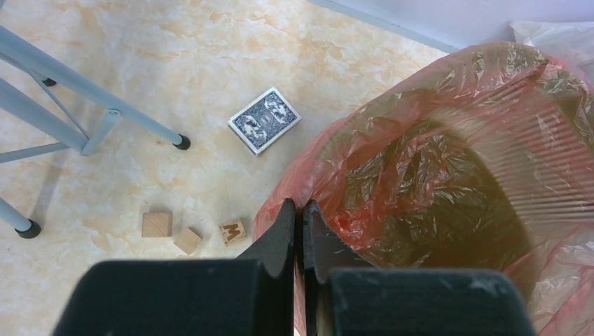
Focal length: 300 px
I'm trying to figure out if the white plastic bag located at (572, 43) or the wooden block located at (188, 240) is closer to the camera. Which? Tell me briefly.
Looks like the wooden block.

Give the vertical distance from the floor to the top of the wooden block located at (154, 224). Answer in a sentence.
It reaches 29 millimeters.

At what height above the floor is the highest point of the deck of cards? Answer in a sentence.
It reaches 19 millimeters.

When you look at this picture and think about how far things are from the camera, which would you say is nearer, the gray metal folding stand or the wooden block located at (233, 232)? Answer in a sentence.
It's the gray metal folding stand.

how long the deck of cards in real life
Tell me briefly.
90 millimeters or so.

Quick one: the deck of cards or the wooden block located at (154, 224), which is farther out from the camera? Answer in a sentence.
The deck of cards is more distant.

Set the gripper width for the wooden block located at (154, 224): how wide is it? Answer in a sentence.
My estimate is 34 millimeters.

